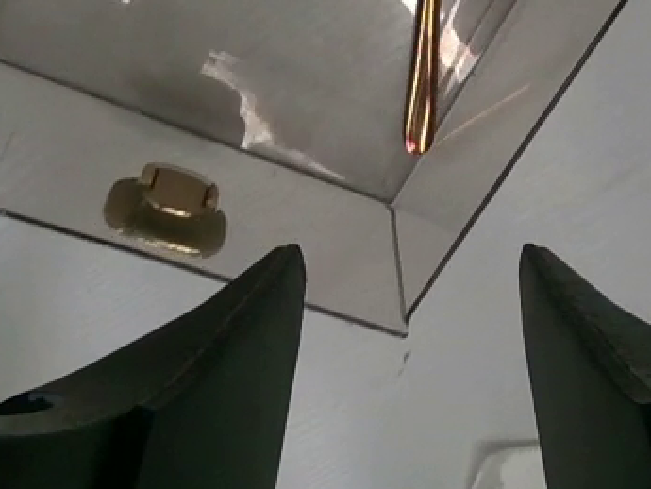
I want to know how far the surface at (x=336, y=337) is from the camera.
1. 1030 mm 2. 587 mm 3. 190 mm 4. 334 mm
4
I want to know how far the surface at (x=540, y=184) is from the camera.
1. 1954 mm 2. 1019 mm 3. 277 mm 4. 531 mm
3
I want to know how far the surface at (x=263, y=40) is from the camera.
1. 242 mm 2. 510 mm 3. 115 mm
1
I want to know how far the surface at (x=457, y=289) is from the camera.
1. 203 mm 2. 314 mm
2
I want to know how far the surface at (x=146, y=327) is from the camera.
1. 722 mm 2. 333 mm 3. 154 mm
2
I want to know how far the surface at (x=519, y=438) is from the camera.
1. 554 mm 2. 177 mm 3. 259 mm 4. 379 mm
4
